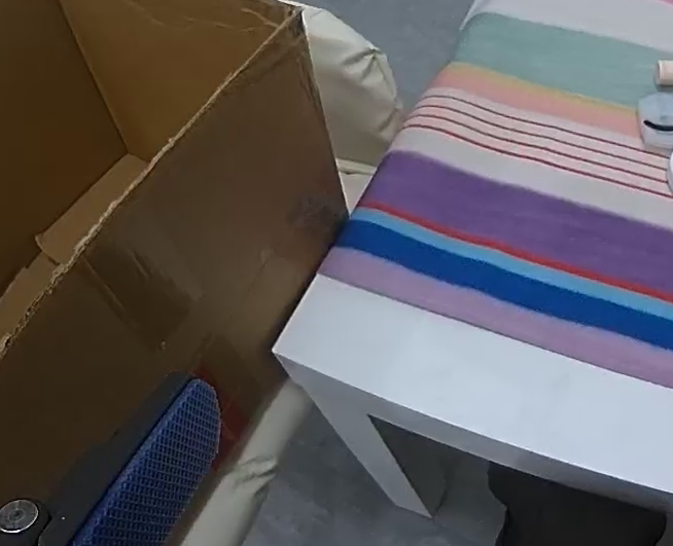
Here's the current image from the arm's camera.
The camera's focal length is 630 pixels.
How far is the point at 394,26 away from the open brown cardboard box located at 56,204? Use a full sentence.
Measured in 3D, the distance from the point at 394,26 to the open brown cardboard box located at 56,204 is 98.0 cm.
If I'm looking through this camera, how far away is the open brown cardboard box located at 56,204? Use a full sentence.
From the lens, the open brown cardboard box located at 56,204 is about 52.7 cm away.
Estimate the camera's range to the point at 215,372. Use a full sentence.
The z-distance from the camera to the point at 215,372 is 35.6 cm.
